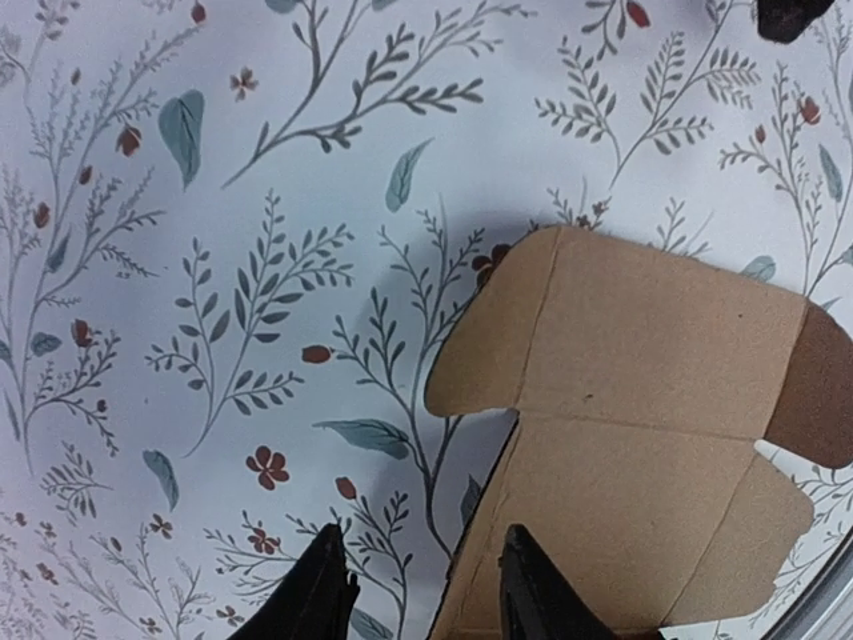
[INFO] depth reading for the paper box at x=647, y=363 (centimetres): 14
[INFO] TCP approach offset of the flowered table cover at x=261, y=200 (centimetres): 8
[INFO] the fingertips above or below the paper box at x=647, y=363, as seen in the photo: below
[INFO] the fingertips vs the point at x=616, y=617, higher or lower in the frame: higher
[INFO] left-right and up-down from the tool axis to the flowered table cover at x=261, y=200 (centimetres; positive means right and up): -5, 6
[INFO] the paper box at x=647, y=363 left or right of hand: right
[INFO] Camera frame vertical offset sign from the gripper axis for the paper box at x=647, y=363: up
